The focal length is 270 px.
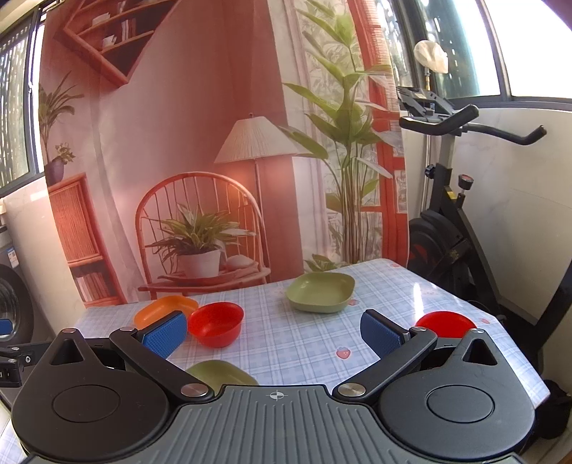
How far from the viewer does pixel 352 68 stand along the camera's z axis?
0.678 meters

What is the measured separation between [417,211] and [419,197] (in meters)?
0.070

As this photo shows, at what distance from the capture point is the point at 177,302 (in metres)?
0.633

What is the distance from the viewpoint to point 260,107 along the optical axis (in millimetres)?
697

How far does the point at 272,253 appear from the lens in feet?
2.876

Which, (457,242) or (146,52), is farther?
(457,242)

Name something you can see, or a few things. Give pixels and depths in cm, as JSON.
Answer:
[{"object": "red bowl", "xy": [215, 323], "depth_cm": 54.4}, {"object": "exercise bike", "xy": [454, 228], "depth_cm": 75.3}]

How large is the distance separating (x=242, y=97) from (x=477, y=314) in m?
0.826

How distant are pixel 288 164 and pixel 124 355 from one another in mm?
763

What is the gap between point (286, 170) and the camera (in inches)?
30.57

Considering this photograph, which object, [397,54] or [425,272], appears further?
[397,54]

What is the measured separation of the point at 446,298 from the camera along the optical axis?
0.518 meters

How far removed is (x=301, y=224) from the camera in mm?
852

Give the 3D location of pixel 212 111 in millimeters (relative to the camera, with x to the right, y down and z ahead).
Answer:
(-179, -396, 684)

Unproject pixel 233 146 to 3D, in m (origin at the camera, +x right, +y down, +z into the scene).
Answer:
(-0.118, -0.298, 0.730)

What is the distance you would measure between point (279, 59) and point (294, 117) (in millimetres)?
194

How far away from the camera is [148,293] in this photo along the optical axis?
34.60 inches

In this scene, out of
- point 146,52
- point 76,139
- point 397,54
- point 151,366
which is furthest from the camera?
point 397,54
